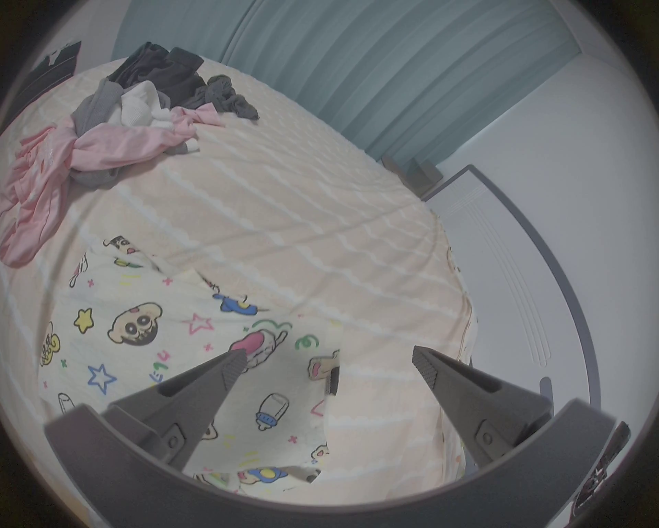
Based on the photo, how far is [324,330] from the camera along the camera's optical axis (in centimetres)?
17.6

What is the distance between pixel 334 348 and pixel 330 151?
685 millimetres

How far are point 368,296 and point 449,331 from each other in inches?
9.20

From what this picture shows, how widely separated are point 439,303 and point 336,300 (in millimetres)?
258

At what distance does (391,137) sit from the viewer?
3.687ft

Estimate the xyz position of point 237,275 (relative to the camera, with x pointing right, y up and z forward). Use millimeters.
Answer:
(-115, -14, 209)

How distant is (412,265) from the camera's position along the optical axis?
41.3 cm

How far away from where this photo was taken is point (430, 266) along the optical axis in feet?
1.343

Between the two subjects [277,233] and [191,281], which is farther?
[277,233]

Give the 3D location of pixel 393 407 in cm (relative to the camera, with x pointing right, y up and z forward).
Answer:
(11.0, -24.2, 23.9)

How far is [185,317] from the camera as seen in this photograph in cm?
11.8

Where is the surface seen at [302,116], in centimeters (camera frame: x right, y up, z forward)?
(-12.1, 67.5, 67.1)

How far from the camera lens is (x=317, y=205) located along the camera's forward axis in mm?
380

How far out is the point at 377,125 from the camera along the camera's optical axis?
1.032 m

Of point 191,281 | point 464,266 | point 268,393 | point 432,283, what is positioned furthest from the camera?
point 464,266

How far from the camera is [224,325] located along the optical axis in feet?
0.435

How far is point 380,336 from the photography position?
29.8cm

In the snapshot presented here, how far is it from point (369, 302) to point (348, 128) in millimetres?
1267

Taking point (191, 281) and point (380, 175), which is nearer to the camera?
point (191, 281)

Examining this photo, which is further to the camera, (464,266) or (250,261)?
(464,266)

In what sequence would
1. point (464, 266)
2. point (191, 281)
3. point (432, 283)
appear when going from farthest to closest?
1. point (464, 266)
2. point (432, 283)
3. point (191, 281)

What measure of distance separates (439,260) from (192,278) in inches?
21.34

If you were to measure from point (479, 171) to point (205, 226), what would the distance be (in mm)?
1322
